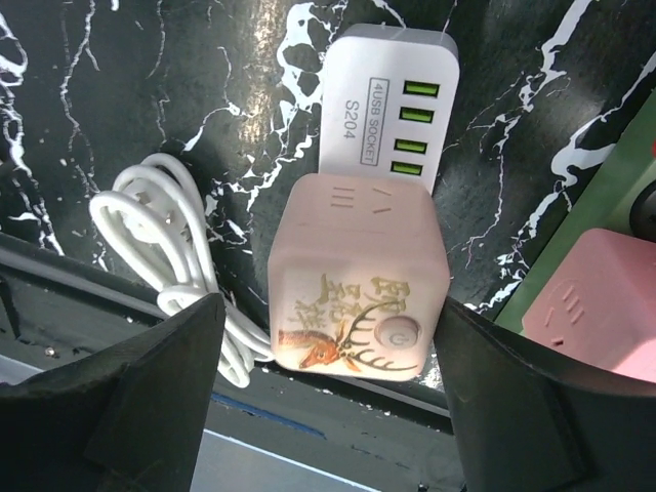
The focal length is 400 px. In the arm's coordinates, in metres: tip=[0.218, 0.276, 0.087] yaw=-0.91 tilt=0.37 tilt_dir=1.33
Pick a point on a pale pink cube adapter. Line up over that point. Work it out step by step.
Pale pink cube adapter: pixel (592, 313)
Where the gripper would land: (327, 302)
Gap right in the image ≈ 0.093 m
Gap up in the image ≈ 0.002 m
Image right, in the arm's axes = (cos(yaw), sin(yaw)) = (cos(-0.91), sin(-0.91)) = (0.614, -0.790)
Image up, in the arm's axes = (-sin(yaw), cos(yaw)) = (0.790, 0.614)
Move = gap right × image right + gap up × image up = 0.093 × (0.614, -0.790) + 0.002 × (0.790, 0.614) = (0.059, -0.072) m
Goal = tip + move = (0.218, 0.276) + (0.059, -0.072) = (0.277, 0.204) m
Length of the move = √(0.059² + (-0.072)²) = 0.093 m
Lined up already (within 0.02 m)? 0.093 ≥ 0.02, so no
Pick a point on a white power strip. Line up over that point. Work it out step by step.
White power strip: pixel (391, 82)
Where the gripper would land: (327, 302)
Gap right in the image ≈ 0.013 m
Gap up in the image ≈ 0.069 m
Image right, in the arm's axes = (cos(yaw), sin(yaw)) = (cos(-0.91), sin(-0.91)) = (0.614, -0.790)
Image up, in the arm's axes = (-sin(yaw), cos(yaw)) = (0.790, 0.614)
Move = gap right × image right + gap up × image up = 0.013 × (0.614, -0.790) + 0.069 × (0.790, 0.614) = (0.062, 0.032) m
Goal = tip + move = (0.218, 0.276) + (0.062, 0.032) = (0.280, 0.308) m
Length of the move = √(0.062² + 0.032²) = 0.070 m
Lined up already (within 0.02 m)? 0.070 ≥ 0.02, so no
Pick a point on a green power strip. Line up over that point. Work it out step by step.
Green power strip: pixel (627, 171)
Where the gripper would land: (327, 302)
Gap right in the image ≈ 0.106 m
Gap up in the image ≈ 0.038 m
Image right, in the arm's axes = (cos(yaw), sin(yaw)) = (cos(-0.91), sin(-0.91)) = (0.614, -0.790)
Image up, in the arm's axes = (-sin(yaw), cos(yaw)) = (0.790, 0.614)
Move = gap right × image right + gap up × image up = 0.106 × (0.614, -0.790) + 0.038 × (0.790, 0.614) = (0.095, -0.060) m
Goal = tip + move = (0.218, 0.276) + (0.095, -0.060) = (0.313, 0.216) m
Length of the move = √(0.095² + (-0.060)²) = 0.112 m
Lined up already (within 0.02 m)? 0.112 ≥ 0.02, so no
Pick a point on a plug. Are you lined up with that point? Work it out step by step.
Plug: pixel (359, 269)
Where the gripper would land: (327, 302)
Gap right in the image ≈ 0.014 m
Gap up in the image ≈ 0.027 m
Image right, in the arm's axes = (cos(yaw), sin(yaw)) = (cos(-0.91), sin(-0.91)) = (0.614, -0.790)
Image up, in the arm's axes = (-sin(yaw), cos(yaw)) = (0.790, 0.614)
Move = gap right × image right + gap up × image up = 0.014 × (0.614, -0.790) + 0.027 × (0.790, 0.614) = (0.030, 0.006) m
Goal = tip + move = (0.218, 0.276) + (0.030, 0.006) = (0.248, 0.282) m
Length of the move = √(0.030² + 0.006²) = 0.031 m
Lined up (within 0.02 m)? 0.031 ≥ 0.02, so no
